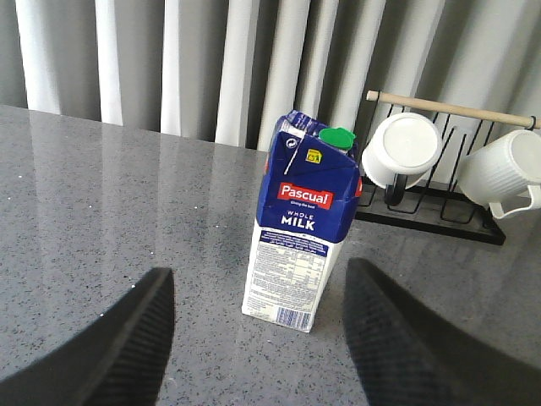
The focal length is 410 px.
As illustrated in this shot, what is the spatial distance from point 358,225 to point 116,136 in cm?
46.2

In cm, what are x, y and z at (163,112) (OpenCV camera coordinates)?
(-20.8, -13.8, 80.7)

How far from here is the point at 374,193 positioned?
70.2 cm

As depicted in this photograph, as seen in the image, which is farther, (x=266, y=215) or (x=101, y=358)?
(x=266, y=215)

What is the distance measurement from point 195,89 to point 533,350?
2.129ft

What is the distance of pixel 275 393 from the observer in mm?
354

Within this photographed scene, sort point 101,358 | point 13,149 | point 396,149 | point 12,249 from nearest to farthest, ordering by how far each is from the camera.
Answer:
1. point 101,358
2. point 12,249
3. point 396,149
4. point 13,149

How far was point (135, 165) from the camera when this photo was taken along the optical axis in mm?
675

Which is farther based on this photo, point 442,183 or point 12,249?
point 442,183

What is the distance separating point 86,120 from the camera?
0.803 m

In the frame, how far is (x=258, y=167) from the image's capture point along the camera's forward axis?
74.3 centimetres

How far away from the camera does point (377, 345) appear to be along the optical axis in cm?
9.3

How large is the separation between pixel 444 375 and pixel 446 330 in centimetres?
1.5

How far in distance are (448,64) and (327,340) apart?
1.782ft

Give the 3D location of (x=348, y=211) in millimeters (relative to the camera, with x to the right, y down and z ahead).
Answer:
(67, 24, 357)

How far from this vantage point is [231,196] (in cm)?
63.7

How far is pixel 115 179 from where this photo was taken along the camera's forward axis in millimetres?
625

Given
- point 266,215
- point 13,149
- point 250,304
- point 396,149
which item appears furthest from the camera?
point 13,149

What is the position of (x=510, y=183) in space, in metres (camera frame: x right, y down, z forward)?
(0.319, 0.000, 0.555)

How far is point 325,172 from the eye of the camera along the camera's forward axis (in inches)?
13.73

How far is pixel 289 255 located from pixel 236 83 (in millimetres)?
459

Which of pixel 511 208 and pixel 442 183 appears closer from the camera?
pixel 511 208

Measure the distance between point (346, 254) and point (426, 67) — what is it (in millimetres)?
379
